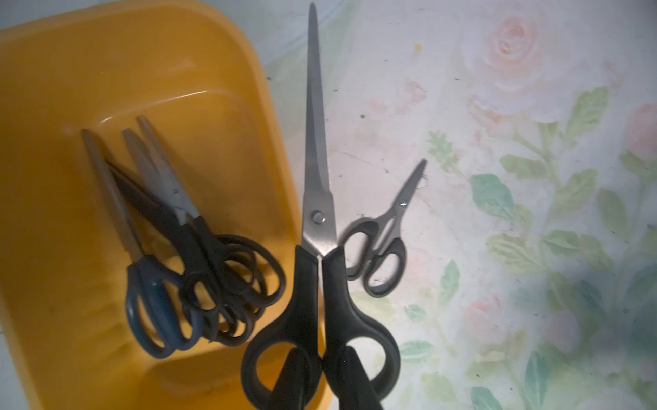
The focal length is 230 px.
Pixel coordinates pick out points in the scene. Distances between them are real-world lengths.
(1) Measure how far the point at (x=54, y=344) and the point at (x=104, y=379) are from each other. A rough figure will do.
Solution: 4 cm
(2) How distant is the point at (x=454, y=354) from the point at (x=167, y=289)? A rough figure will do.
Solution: 25 cm
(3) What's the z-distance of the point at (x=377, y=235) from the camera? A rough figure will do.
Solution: 20 cm
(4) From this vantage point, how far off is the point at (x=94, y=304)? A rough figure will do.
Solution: 17 cm
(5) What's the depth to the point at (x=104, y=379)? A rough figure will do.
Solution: 17 cm
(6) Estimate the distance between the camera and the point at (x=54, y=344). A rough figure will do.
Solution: 15 cm
